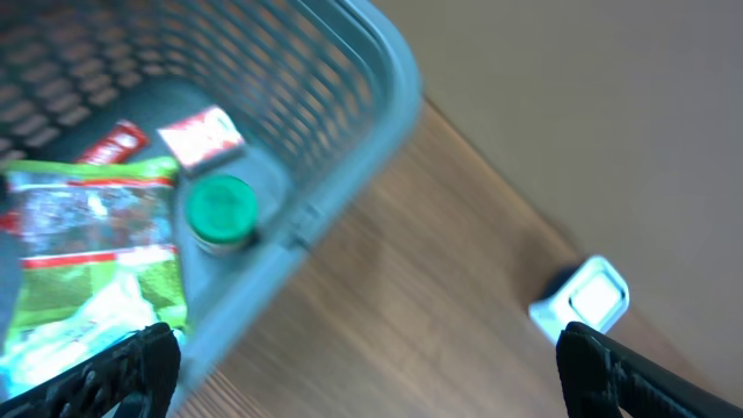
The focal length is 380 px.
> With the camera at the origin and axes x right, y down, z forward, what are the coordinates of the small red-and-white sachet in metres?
(-0.196, -0.084, 0.436)
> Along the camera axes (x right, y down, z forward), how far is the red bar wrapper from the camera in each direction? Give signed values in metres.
(-0.281, -0.068, 0.405)
